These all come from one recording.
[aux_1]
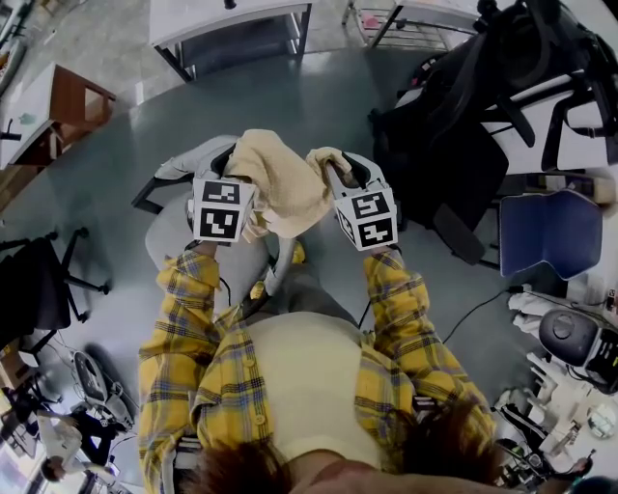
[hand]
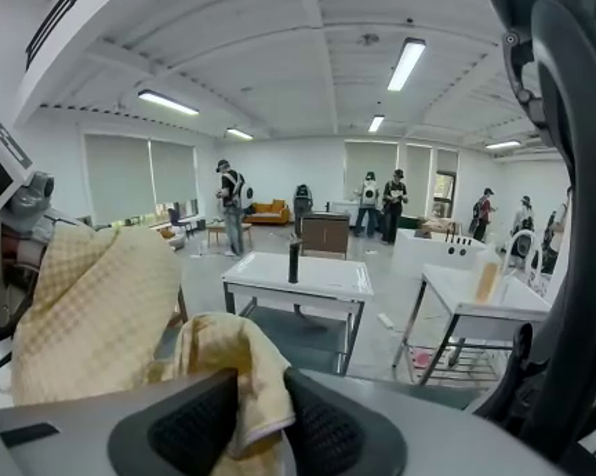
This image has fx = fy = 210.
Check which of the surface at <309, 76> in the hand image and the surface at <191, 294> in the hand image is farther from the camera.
surface at <309, 76> in the hand image
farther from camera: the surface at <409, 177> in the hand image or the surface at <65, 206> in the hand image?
surface at <409, 177> in the hand image
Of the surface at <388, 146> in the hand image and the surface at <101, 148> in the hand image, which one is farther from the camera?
surface at <388, 146> in the hand image
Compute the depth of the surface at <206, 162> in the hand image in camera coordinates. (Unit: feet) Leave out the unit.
18.3
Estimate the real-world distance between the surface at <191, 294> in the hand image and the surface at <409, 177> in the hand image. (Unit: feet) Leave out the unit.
19.2
